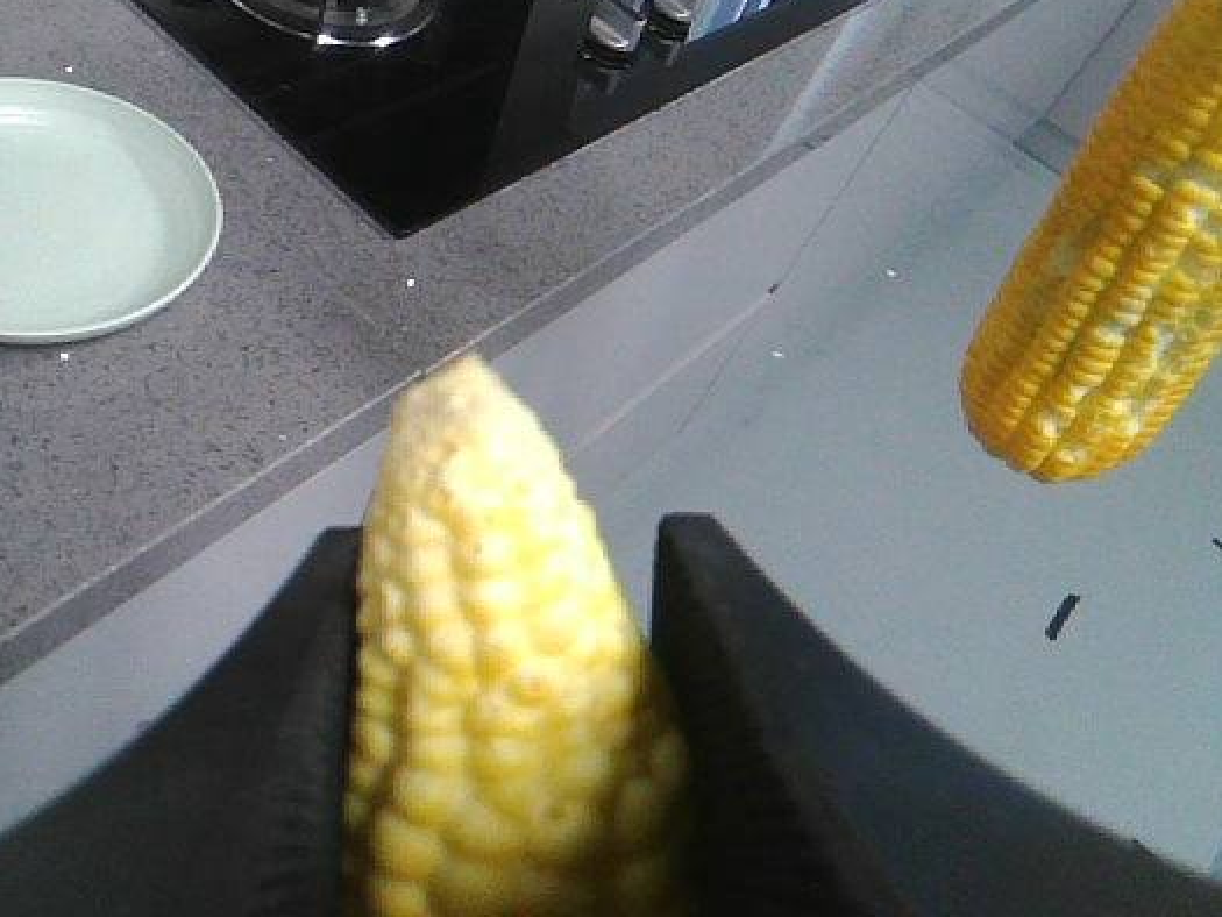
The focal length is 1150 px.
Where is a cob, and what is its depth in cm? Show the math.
Pixel: (517, 755)
Opposite edges: (359, 636), (641, 636)
Size in the image = 641 - 359 = 282 px
True size ≈ 2.2 cm
Distance from the camera = focal length * true size / size in the image = 1150 * 2.2 / 282 = 9.0 cm
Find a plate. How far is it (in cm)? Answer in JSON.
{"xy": [5, 208], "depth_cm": 63.0}
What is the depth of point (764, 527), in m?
1.77
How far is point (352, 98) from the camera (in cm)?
79.4
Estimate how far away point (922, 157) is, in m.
1.59
